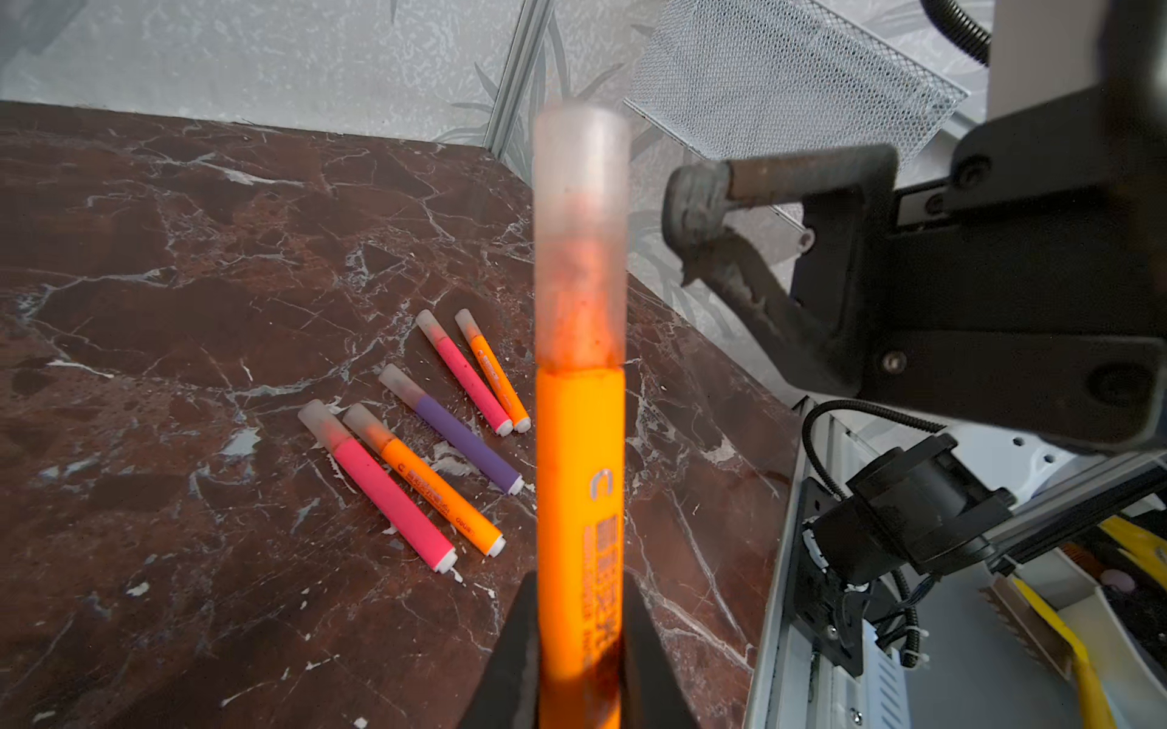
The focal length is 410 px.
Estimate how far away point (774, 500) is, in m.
0.44
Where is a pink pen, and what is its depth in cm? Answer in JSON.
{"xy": [480, 393], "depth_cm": 33.8}
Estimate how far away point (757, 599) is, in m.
0.34
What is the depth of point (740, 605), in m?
0.33
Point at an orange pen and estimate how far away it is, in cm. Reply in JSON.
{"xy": [581, 135], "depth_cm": 5.7}
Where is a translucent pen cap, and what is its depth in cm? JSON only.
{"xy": [318, 418], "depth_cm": 26.0}
